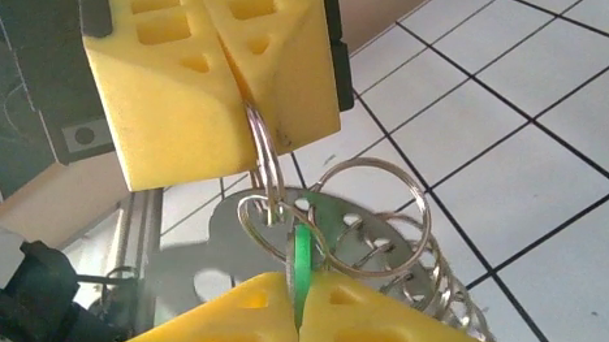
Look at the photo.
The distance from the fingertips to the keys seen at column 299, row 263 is 1.2 cm.
